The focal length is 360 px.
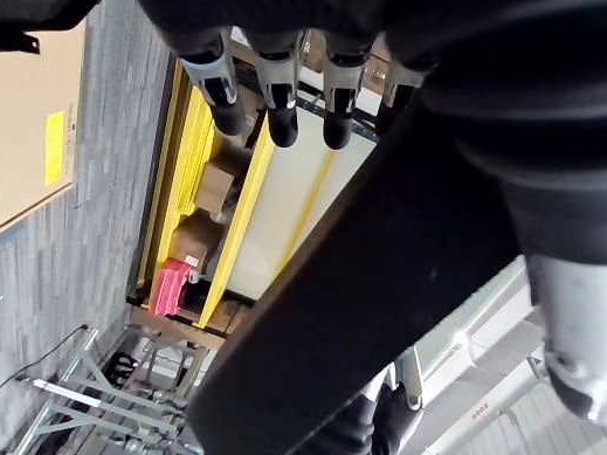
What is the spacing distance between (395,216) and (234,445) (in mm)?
152

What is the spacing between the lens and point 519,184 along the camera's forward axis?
6.1cm

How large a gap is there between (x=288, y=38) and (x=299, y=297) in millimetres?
88

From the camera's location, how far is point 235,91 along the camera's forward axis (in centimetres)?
14.5

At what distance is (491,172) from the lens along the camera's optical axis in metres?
0.064

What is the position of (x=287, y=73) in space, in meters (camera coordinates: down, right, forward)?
(-0.064, -0.006, 0.154)

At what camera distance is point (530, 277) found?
2.97 inches

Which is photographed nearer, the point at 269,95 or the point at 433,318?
the point at 433,318

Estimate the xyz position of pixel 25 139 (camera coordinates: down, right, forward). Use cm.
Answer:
(-11.4, -36.4, 49.2)

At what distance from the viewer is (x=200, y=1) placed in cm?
7.7

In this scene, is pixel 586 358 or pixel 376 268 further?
pixel 376 268

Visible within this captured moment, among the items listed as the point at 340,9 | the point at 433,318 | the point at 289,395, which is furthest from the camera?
the point at 289,395

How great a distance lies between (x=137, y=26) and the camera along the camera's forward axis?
4.837ft

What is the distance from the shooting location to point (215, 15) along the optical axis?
3.15 inches

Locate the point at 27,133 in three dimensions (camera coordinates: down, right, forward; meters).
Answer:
(-0.122, -0.362, 0.494)

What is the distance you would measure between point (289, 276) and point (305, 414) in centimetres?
6.6

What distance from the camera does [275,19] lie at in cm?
7.4

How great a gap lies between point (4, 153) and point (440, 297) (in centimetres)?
56.1

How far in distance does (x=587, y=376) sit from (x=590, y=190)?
0.055m

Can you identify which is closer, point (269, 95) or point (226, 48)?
point (226, 48)

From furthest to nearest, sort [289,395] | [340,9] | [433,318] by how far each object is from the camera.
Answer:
[289,395], [433,318], [340,9]

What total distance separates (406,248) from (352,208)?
2.1 cm

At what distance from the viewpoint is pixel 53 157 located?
552 millimetres
